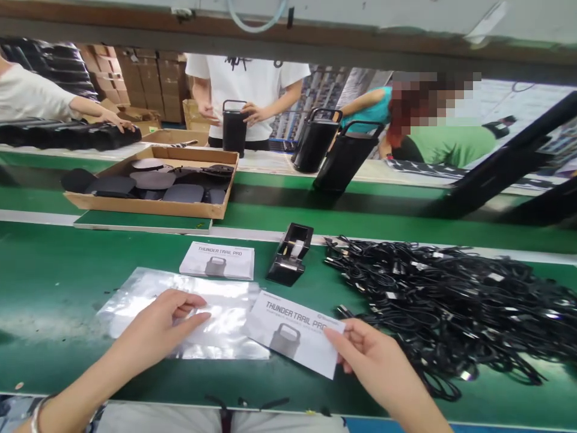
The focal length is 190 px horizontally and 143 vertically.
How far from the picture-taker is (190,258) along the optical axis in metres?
0.310

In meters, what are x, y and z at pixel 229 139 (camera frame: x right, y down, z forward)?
(-0.256, -0.444, 0.779)

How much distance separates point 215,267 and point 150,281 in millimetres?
112

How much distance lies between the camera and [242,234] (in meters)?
0.423

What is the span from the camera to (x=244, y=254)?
364 mm

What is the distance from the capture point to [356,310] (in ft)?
1.122

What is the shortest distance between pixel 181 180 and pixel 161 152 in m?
0.361

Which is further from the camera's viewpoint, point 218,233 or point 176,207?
point 218,233

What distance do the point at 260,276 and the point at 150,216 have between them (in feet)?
0.974

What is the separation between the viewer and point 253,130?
876 millimetres

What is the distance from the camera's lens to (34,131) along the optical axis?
0.503 meters

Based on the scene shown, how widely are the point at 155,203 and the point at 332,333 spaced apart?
41.7 cm

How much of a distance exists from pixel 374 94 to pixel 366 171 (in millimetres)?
561

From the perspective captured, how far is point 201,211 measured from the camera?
0.381m

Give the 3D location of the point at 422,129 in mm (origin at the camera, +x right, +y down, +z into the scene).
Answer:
(891, -789, 1541)

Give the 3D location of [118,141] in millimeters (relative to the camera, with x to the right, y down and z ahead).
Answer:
(-735, -440, 673)

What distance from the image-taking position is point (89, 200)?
31.5 cm

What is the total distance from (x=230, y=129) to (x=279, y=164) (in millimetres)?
278

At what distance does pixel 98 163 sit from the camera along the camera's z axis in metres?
0.589
